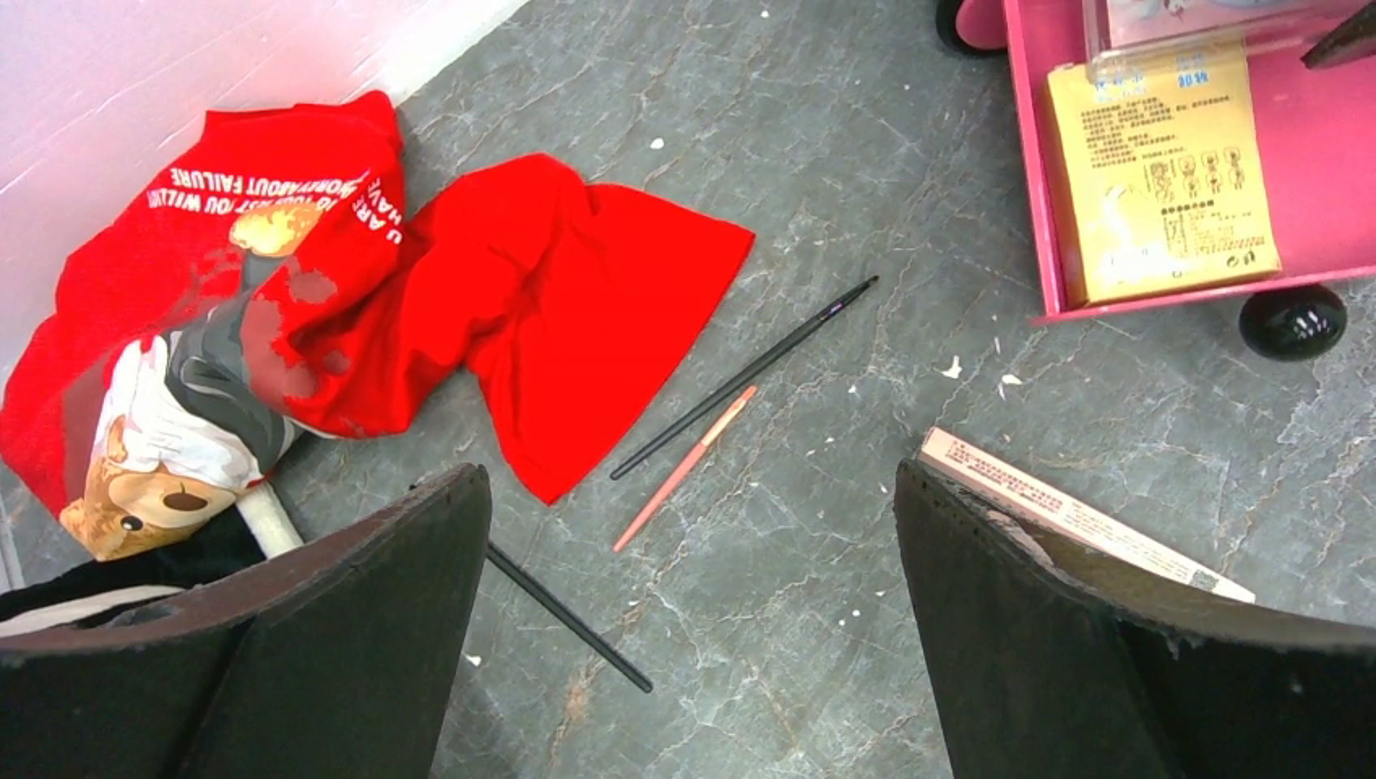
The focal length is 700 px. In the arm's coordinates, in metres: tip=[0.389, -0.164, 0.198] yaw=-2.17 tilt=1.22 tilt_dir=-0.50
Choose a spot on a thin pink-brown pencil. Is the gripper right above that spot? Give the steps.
Thin pink-brown pencil: pixel (732, 409)
Going straight down, the gripper lands at: (802, 554)
Error right in the image ≈ -0.029 m
Error up in the image ≈ 0.069 m
Image right, in the arm's axes = (cos(yaw), sin(yaw)) = (cos(-2.17), sin(-2.17)) = (-0.564, -0.826)
Image up, in the arm's axes = (-sin(yaw), cos(yaw)) = (0.826, -0.564)
Move = error right * image right + error up * image up = -0.029 * (-0.564, -0.826) + 0.069 * (0.826, -0.564) = (0.073, -0.015) m
Target = tip + move = (0.389, -0.164) + (0.073, -0.015) = (0.462, -0.179) m
Length of the move = sqrt(0.073^2 + (-0.015)^2) = 0.075 m
Lined up (within 0.02 m)? 0.075 >= 0.02, so no
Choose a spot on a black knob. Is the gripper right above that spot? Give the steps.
Black knob: pixel (1292, 320)
Going straight down, the gripper lands at: (802, 554)
Error right in the image ≈ 0.185 m
Error up in the image ≈ 0.069 m
Image right, in the arm's axes = (cos(yaw), sin(yaw)) = (cos(-2.17), sin(-2.17)) = (-0.564, -0.826)
Image up, in the arm's axes = (-sin(yaw), cos(yaw)) = (0.826, -0.564)
Move = error right * image right + error up * image up = 0.185 * (-0.564, -0.826) + 0.069 * (0.826, -0.564) = (-0.047, -0.192) m
Target = tip + move = (0.389, -0.164) + (-0.047, -0.192) = (0.342, -0.356) m
Length of the move = sqrt((-0.047)^2 + (-0.192)^2) = 0.198 m
Lined up (within 0.02 m)? 0.198 >= 0.02, so no
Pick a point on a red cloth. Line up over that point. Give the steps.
Red cloth: pixel (547, 283)
Going straight down, the gripper lands at: (802, 554)
Error right in the image ≈ -0.126 m
Error up in the image ≈ 0.144 m
Image right, in the arm's axes = (cos(yaw), sin(yaw)) = (cos(-2.17), sin(-2.17)) = (-0.564, -0.826)
Image up, in the arm's axes = (-sin(yaw), cos(yaw)) = (0.826, -0.564)
Move = error right * image right + error up * image up = -0.126 * (-0.564, -0.826) + 0.144 * (0.826, -0.564) = (0.190, 0.023) m
Target = tip + move = (0.389, -0.164) + (0.190, 0.023) = (0.579, -0.141) m
Length of the move = sqrt(0.190^2 + 0.023^2) = 0.191 m
Lined up already (within 0.02 m)? 0.191 >= 0.02, so no
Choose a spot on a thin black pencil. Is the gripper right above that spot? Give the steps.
Thin black pencil: pixel (842, 301)
Going straight down, the gripper lands at: (802, 554)
Error right in the image ≈ 0.027 m
Error up in the image ≈ 0.118 m
Image right, in the arm's axes = (cos(yaw), sin(yaw)) = (cos(-2.17), sin(-2.17)) = (-0.564, -0.826)
Image up, in the arm's axes = (-sin(yaw), cos(yaw)) = (0.826, -0.564)
Move = error right * image right + error up * image up = 0.027 * (-0.564, -0.826) + 0.118 * (0.826, -0.564) = (0.082, -0.089) m
Target = tip + move = (0.389, -0.164) + (0.082, -0.089) = (0.471, -0.253) m
Length of the move = sqrt(0.082^2 + (-0.089)^2) = 0.121 m
Lined up (within 0.02 m)? 0.121 >= 0.02, so no
